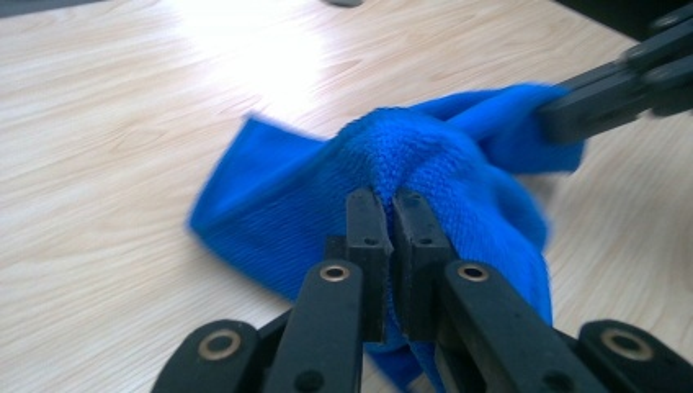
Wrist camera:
<question>Please give distance of the cloth at pixel (409,179) from point (51,202). Give it in metres. Just the number.</question>
<answer>0.195</answer>
<question>Say whether the cloth at pixel (409,179) sits closer to the lens than point (412,377) does. (Y/N)</question>
<answer>Y</answer>
<question>please estimate depth for point (643,123)
Give it in metres. Just the number.</question>
<answer>0.307</answer>
<question>How far does point (538,172) sit from point (95,295), in metres? Just the number.</question>
<answer>0.240</answer>
